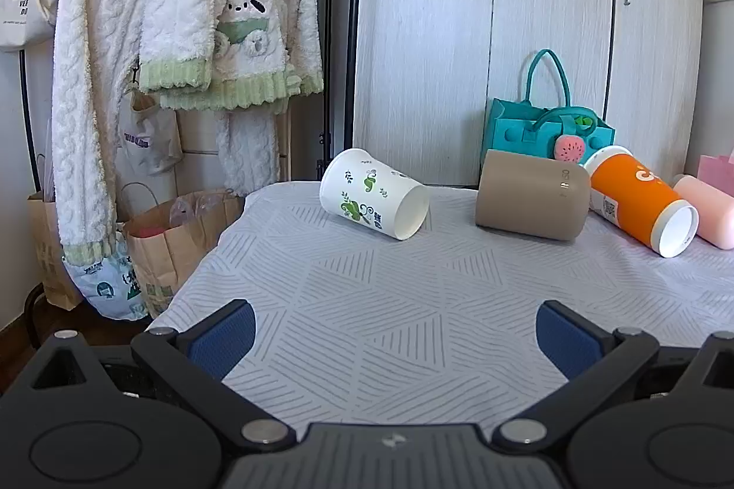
width of the tan cup at (527, 195) in scene - 7.1 centimetres
the teal handbag z-depth - 89.7 centimetres
